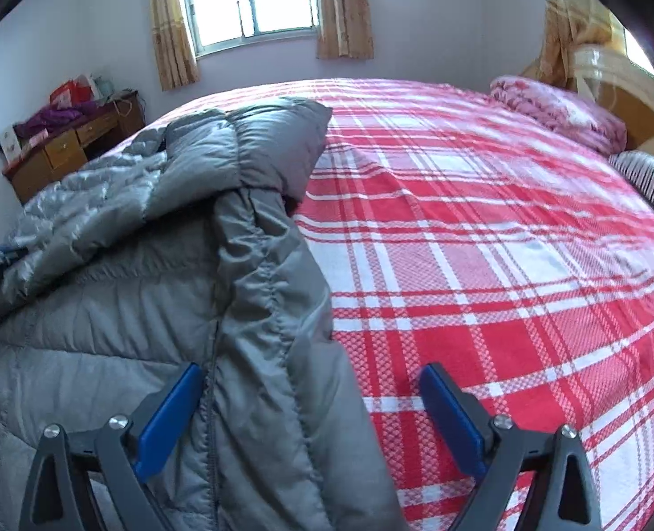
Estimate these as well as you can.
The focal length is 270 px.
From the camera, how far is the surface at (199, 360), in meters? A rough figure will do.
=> 0.10 meters
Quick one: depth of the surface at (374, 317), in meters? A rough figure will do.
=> 0.13 meters
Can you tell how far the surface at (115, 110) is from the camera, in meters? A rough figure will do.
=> 1.32 meters
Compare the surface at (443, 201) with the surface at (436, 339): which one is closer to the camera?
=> the surface at (436, 339)
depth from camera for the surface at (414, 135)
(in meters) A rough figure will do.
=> 0.34 meters
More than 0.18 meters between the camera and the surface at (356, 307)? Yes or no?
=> no
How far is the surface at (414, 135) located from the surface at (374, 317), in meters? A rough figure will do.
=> 0.31 meters
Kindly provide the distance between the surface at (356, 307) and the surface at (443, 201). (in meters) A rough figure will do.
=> 0.13 meters
